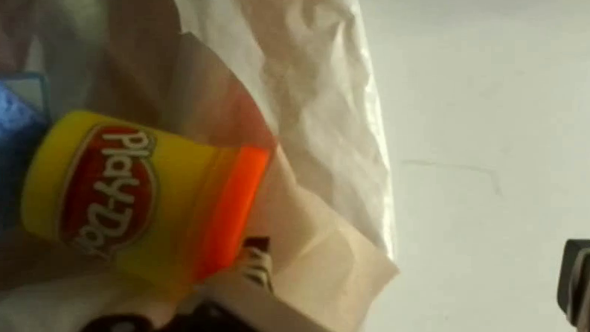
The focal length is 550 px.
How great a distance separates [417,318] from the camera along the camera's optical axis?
0.20 m

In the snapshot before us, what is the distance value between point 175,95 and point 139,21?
27mm

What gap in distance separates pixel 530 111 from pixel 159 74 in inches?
5.24

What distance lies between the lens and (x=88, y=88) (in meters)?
0.17

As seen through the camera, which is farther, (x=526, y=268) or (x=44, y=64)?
(x=526, y=268)

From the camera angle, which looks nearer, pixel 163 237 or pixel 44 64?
pixel 163 237

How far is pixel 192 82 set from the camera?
165 millimetres

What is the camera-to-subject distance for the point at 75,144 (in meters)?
0.14

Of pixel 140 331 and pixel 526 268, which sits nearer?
pixel 140 331

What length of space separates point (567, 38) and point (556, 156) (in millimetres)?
44

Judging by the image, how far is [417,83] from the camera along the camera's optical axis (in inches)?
7.68

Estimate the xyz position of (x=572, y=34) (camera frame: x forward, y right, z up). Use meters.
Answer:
(0.201, 0.103, 0.049)

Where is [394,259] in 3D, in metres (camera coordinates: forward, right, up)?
(0.197, 0.036, -0.034)

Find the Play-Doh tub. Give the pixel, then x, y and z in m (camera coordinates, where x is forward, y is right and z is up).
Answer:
[111,196], at (0.136, -0.045, -0.007)

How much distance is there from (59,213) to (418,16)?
0.13m

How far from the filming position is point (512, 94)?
199mm

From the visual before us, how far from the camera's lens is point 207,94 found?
0.16 m

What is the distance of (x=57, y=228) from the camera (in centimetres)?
13.9
